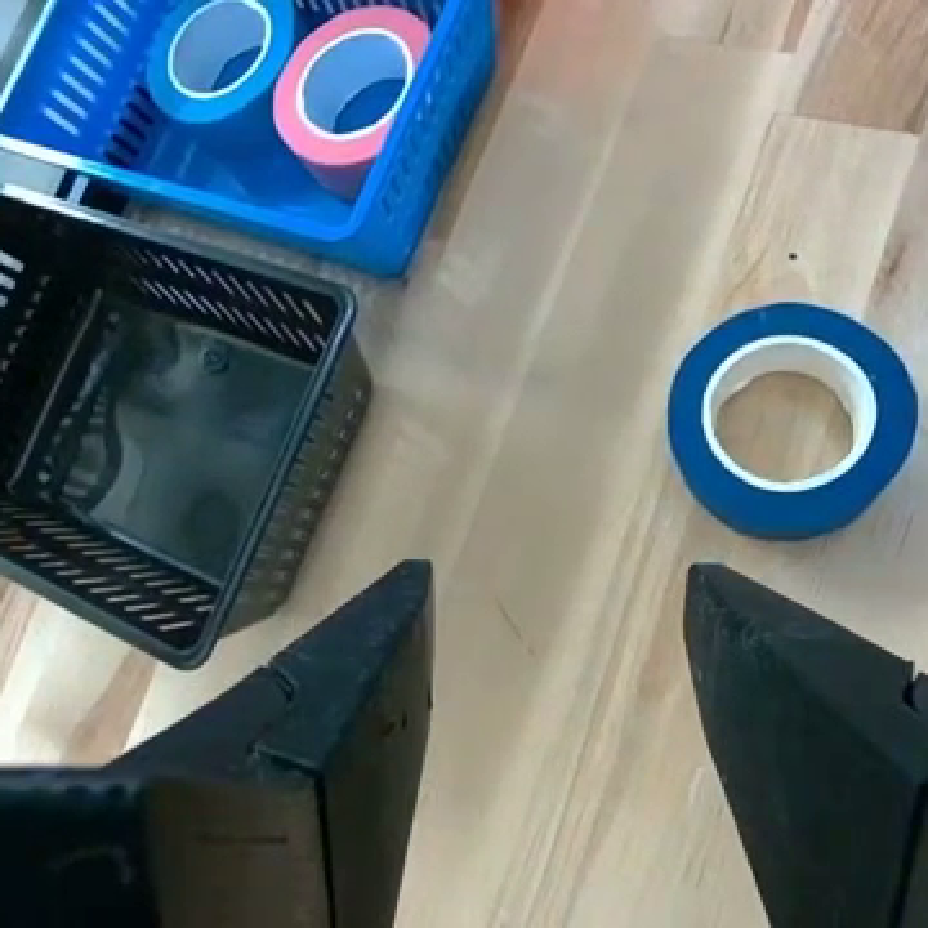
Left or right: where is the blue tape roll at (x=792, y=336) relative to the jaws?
Right.
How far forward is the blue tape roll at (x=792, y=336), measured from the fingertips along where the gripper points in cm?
12.6 centimetres.
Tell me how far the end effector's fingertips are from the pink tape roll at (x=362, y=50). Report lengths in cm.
24.7 centimetres.
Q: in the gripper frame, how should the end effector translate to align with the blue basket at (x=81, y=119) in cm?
15.8 centimetres left, 7.3 centimetres up.
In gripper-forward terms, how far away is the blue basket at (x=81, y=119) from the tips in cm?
22.9 centimetres.
